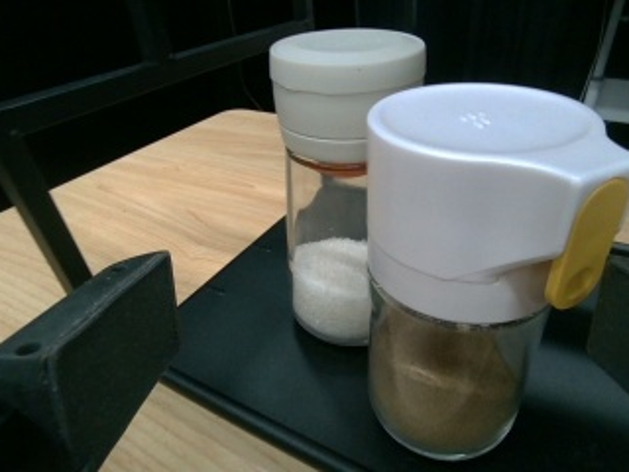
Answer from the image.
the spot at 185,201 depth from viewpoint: 378 mm
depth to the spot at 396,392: 148 mm
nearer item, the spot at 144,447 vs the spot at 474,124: The spot at 474,124
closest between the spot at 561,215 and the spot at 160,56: The spot at 561,215
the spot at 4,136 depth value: 152 mm
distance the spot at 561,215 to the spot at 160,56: 180 mm
